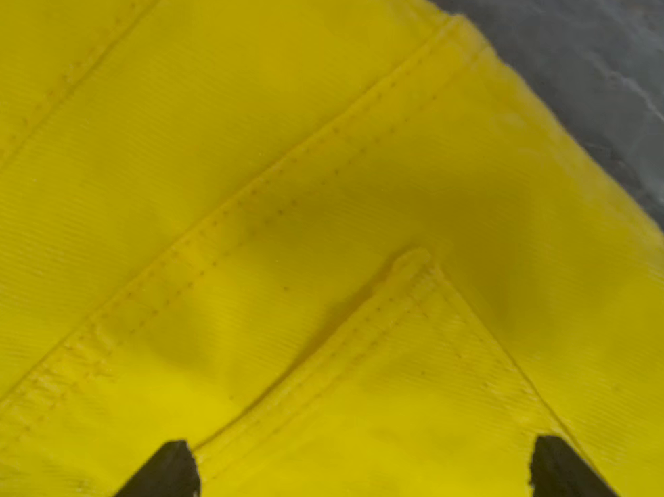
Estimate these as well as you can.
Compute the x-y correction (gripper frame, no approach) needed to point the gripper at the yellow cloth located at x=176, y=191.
It's 4.0 cm to the left and 4.4 cm up.
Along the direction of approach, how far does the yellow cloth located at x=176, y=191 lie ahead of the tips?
I'd say 3.4 cm.
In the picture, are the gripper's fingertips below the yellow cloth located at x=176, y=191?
Yes.
